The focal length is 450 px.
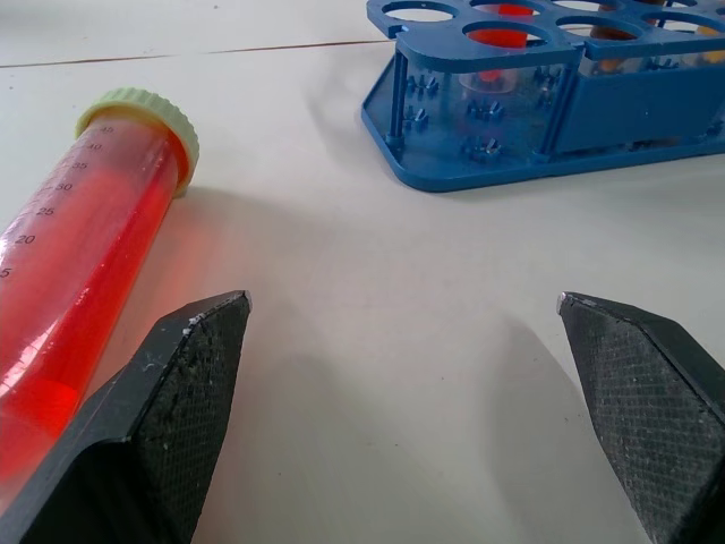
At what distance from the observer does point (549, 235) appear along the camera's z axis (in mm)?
139

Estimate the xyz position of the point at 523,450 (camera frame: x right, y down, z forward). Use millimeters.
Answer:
(33, 36, 91)

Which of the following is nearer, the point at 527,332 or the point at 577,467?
the point at 577,467

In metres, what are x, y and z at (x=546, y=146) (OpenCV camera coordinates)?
(0.066, -0.045, 0.162)

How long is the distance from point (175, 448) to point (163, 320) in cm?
2.2

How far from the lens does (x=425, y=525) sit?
8.1cm

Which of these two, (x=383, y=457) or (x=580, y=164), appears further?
(x=580, y=164)

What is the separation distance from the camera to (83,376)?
90 mm

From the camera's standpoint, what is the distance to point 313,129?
184 mm

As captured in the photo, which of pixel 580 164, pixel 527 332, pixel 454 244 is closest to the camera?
pixel 527 332

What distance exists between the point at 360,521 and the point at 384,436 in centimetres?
1.7

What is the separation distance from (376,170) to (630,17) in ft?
0.353

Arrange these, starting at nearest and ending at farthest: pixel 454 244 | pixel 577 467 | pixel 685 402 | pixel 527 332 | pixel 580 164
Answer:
pixel 685 402 → pixel 577 467 → pixel 527 332 → pixel 454 244 → pixel 580 164

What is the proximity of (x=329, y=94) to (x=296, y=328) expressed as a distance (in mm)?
135

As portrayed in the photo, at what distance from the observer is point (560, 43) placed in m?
0.142

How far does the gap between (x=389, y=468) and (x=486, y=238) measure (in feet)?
0.252

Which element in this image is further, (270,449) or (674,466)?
(270,449)

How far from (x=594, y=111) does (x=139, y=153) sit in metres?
0.146

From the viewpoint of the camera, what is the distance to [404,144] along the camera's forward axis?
0.168 meters

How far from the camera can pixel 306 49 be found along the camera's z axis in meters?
0.245

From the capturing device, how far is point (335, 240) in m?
0.135

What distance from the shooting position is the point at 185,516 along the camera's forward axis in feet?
0.225

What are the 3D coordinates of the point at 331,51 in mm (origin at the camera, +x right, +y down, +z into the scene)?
(-17, -120, 243)
